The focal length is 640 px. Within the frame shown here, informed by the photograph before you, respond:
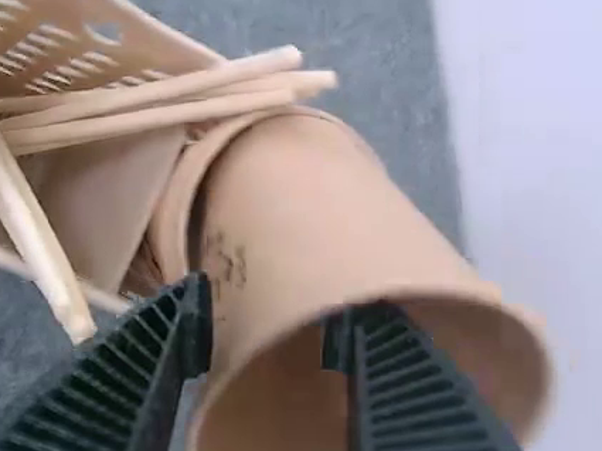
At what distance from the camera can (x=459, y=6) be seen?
46.4cm

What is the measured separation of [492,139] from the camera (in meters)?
0.466

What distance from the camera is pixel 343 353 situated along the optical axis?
11.4 cm

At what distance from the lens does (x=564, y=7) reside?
411 mm

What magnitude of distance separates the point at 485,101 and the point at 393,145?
73 millimetres

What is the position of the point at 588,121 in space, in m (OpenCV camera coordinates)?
(0.183, -0.067, 0.417)

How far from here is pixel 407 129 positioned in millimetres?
471

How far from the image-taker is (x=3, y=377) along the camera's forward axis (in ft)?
0.979

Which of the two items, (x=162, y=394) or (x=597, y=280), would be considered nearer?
(x=162, y=394)

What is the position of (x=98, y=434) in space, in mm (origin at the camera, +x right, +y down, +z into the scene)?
(-28, 29, 89)

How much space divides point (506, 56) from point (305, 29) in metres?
0.144

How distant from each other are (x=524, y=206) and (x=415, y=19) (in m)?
0.157

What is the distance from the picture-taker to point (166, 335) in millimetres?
115

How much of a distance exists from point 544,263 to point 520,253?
1.8cm

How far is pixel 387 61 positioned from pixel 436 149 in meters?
0.078

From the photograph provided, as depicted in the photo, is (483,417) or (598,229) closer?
(483,417)

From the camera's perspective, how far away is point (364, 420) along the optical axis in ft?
0.304

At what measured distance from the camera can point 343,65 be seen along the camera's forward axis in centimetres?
43.2

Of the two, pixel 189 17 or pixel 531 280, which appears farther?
pixel 531 280

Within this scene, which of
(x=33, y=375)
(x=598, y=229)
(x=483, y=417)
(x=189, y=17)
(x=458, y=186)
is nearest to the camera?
(x=483, y=417)

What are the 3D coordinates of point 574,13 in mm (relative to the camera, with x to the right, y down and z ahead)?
(172, -133, 408)

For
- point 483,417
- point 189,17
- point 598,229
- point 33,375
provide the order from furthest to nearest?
point 598,229
point 189,17
point 33,375
point 483,417
